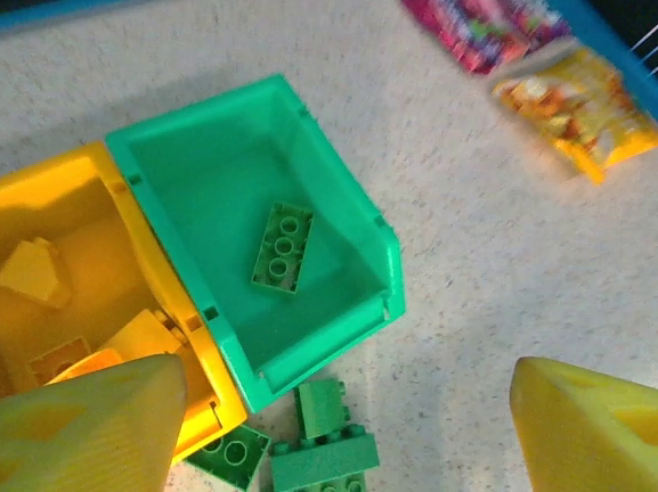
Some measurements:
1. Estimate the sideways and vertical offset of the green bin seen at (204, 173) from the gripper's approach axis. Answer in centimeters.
11.0 cm to the left, 5.1 cm down
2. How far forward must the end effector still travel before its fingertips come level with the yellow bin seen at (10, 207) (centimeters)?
15.4 cm
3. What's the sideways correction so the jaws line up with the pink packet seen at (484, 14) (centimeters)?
13.4 cm to the right
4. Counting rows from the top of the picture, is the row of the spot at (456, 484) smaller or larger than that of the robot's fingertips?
larger
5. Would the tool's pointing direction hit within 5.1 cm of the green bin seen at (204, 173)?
no
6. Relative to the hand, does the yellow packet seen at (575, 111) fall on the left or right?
right
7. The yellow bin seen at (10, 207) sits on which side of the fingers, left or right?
left
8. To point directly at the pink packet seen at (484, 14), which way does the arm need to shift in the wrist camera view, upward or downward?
up
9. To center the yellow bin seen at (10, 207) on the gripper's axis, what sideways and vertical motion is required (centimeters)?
19.2 cm to the left, 3.5 cm down
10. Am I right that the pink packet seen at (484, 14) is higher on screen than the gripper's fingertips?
yes
